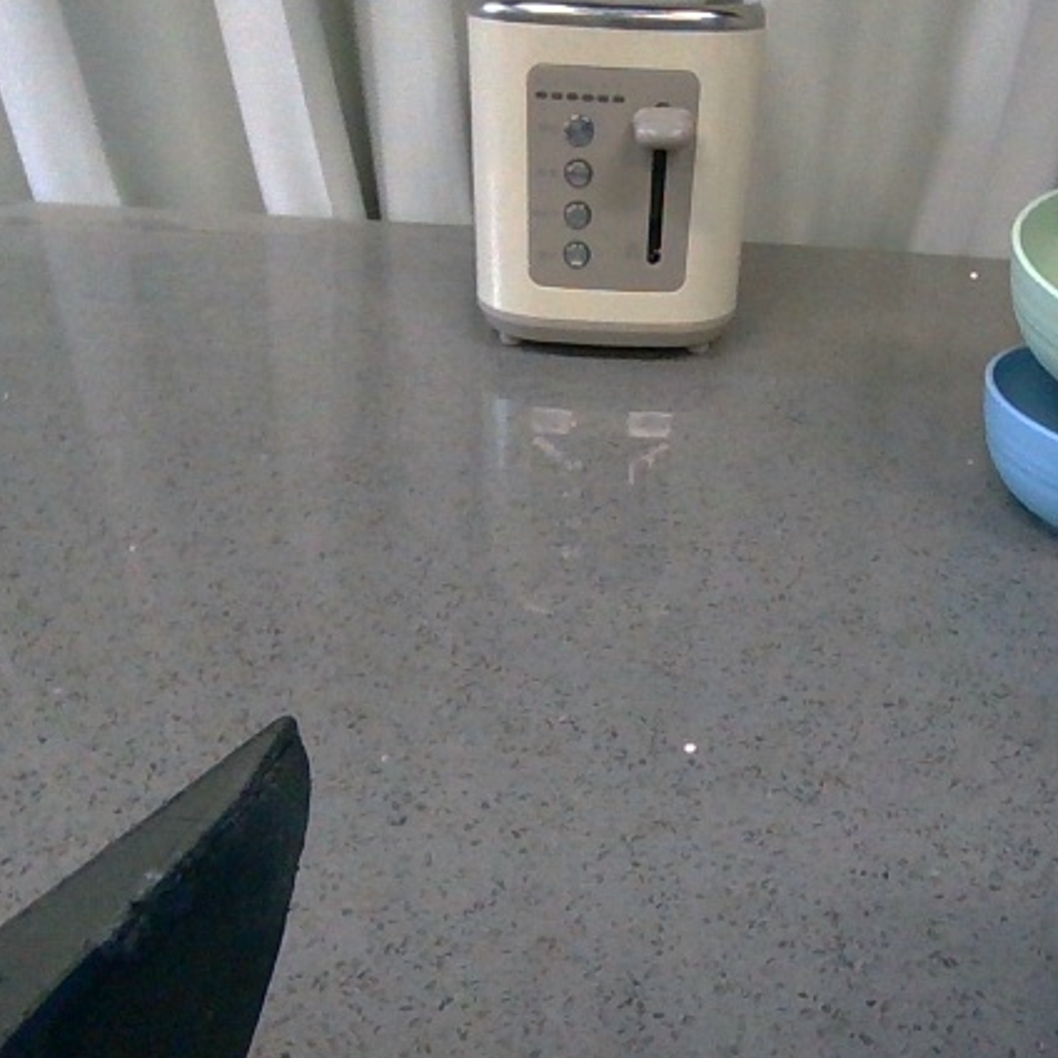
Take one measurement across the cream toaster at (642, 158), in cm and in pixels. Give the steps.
Physical size: about 14.3 cm
Endpoints: (475, 158), (749, 158)
Size in pixels = 749 - 475 = 274 px
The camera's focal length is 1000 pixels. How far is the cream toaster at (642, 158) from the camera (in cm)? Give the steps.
Depth = focal length * physical size / size in pixels = 1000 * 14.3 / 274 = 52.2 cm
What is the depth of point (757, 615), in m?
0.372
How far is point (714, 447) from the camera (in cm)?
48.5
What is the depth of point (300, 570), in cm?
38.4
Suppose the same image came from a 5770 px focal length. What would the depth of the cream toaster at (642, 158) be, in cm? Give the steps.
Depth = focal length * physical size / size in pixels = 5770 * 14.3 / 274 = 301.1 cm
